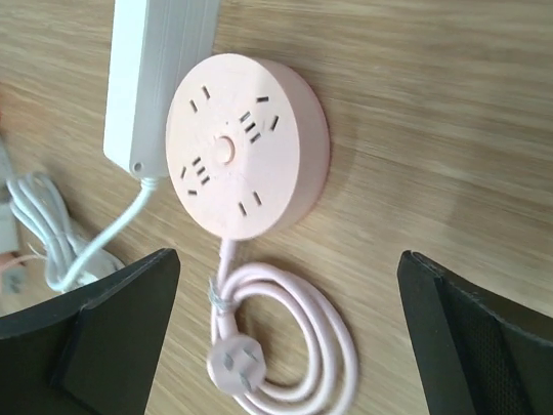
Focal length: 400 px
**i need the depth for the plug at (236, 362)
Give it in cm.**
The plug at (236, 362) sits about 25.0 centimeters away.

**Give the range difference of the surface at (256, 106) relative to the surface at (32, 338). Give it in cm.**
It's 12.5 centimeters farther away.

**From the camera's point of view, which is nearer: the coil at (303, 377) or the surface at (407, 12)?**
I'd say the surface at (407, 12).

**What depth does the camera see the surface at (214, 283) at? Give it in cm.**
The surface at (214, 283) sits about 26.6 centimeters away.

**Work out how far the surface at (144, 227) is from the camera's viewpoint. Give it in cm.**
It's about 32.4 centimeters away.

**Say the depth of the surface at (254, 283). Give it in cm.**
Maybe 24.8 centimeters.

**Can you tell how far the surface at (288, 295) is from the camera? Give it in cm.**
Approximately 23.5 centimeters.

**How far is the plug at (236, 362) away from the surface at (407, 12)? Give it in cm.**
roughly 21.4 centimeters

